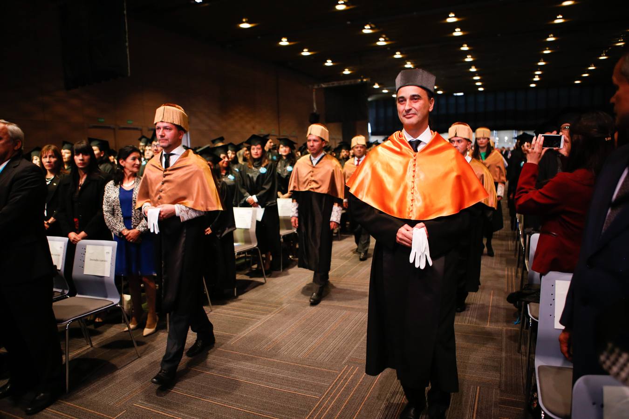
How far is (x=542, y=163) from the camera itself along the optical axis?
510cm

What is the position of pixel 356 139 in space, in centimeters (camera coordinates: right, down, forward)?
(76, -126, 740)

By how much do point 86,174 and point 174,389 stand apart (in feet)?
7.70

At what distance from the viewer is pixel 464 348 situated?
3410mm

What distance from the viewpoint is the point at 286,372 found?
308 cm

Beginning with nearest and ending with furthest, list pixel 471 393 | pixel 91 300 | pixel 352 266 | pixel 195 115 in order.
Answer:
1. pixel 471 393
2. pixel 91 300
3. pixel 352 266
4. pixel 195 115

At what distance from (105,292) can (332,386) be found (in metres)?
1.97

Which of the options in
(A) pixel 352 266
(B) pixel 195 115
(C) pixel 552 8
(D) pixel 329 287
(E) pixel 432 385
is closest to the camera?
(E) pixel 432 385

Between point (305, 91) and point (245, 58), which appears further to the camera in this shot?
point (305, 91)

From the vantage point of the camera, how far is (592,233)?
1329 millimetres

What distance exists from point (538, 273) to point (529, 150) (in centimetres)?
99

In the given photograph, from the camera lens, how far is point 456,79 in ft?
63.0

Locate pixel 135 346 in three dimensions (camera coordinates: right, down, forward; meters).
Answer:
(-1.46, 1.12, 3.34)

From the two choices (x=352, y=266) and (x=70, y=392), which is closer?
(x=70, y=392)

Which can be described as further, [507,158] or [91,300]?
[507,158]

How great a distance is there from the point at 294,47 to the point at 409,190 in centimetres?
1180

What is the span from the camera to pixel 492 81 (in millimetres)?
20203

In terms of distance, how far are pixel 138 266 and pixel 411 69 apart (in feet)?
10.00

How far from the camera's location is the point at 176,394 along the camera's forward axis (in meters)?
2.81

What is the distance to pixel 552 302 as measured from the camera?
2164 millimetres

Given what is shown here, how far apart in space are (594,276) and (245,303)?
382 centimetres

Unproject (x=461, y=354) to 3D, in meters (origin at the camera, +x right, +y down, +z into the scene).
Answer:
(1.18, 1.17, 3.29)

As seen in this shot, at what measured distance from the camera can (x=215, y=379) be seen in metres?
3.00
